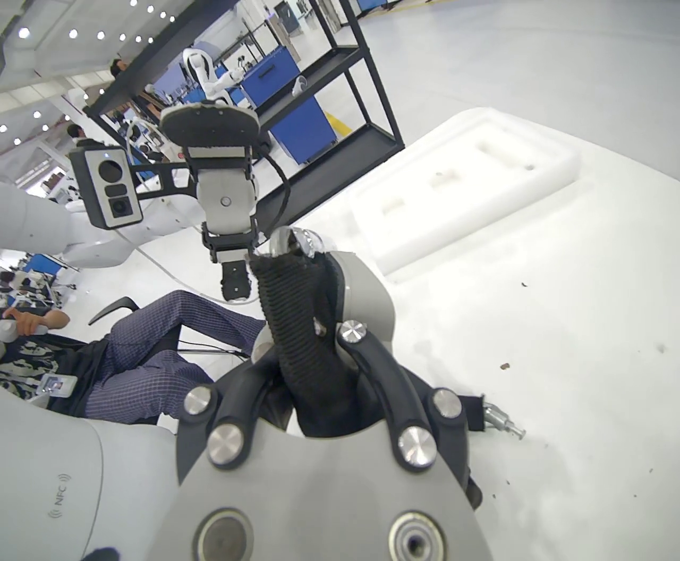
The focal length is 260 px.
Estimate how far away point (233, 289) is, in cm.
20.6
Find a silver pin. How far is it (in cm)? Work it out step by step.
Location: (499, 416)
Opposite edges: (484, 410), (525, 433)
Size in the image = √((525 − 484)² + (433 − 410)²) = 47 px
True size ≈ 4.3 cm
Distance = focal length × true size / size in the image = 260 × 4.3 / 47 = 23.8 cm
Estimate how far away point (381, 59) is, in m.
3.234
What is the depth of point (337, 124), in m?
2.714
